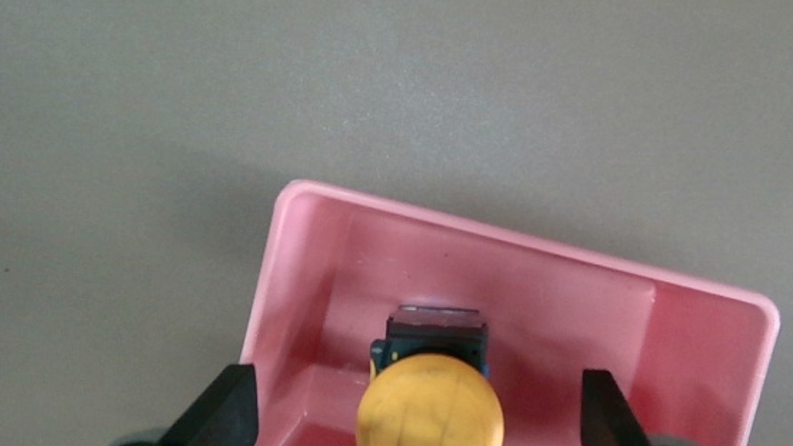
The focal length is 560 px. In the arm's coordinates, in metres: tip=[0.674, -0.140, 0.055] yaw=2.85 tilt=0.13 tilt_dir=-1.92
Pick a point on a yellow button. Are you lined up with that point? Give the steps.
Yellow button: at (430, 422)
Spot straight below the gripper: (424, 382)
Error right in the picture ≈ 0.003 m
Error up in the picture ≈ -0.002 m
Picture right, in the arm's axes = (cos(yaw), sin(yaw)) = (cos(2.85), sin(2.85)) = (-0.958, 0.287)
Picture up, in the arm's axes = (-sin(yaw), cos(yaw)) = (-0.287, -0.958)
Move = error right * picture right + error up * picture up = 0.003 * (-0.958, 0.287) + (-0.002) * (-0.287, -0.958) = (-0.002, 0.003) m
Target = tip + move = (0.674, -0.140) + (-0.002, 0.003) = (0.672, -0.137) m
Distance to move = sqrt((-0.002)^2 + 0.003^2) = 0.004 m
Lined up (within 0.02 m)? 0.004 < 0.02, so yes
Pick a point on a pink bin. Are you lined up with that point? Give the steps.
Pink bin: at (683, 342)
Spot straight below the gripper: (424, 382)
Error right in the picture ≈ 0.089 m
Error up in the picture ≈ 0.002 m
Picture right, in the arm's axes = (cos(yaw), sin(yaw)) = (cos(2.85), sin(2.85)) = (-0.958, 0.287)
Picture up, in the arm's axes = (-sin(yaw), cos(yaw)) = (-0.287, -0.958)
Move = error right * picture right + error up * picture up = 0.089 * (-0.958, 0.287) + 0.002 * (-0.287, -0.958) = (-0.086, 0.024) m
Target = tip + move = (0.674, -0.140) + (-0.086, 0.024) = (0.588, -0.116) m
Distance to move = sqrt((-0.086)^2 + 0.024^2) = 0.089 m
Lined up (within 0.02 m)? 0.089 >= 0.02, so no
